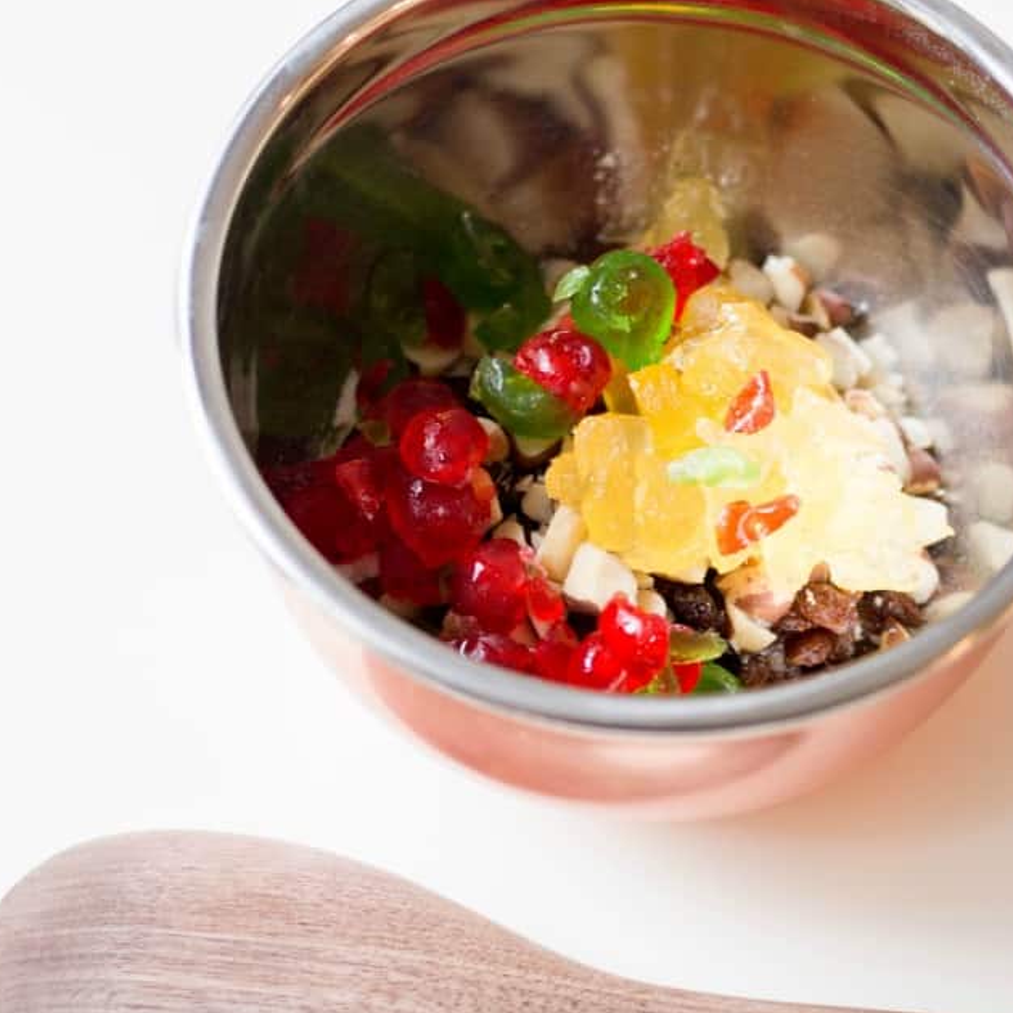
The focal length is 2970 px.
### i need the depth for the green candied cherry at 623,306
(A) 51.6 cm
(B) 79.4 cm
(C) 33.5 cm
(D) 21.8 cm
(A) 51.6 cm

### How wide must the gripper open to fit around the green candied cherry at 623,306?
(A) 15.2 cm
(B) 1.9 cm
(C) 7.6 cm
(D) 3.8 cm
(B) 1.9 cm

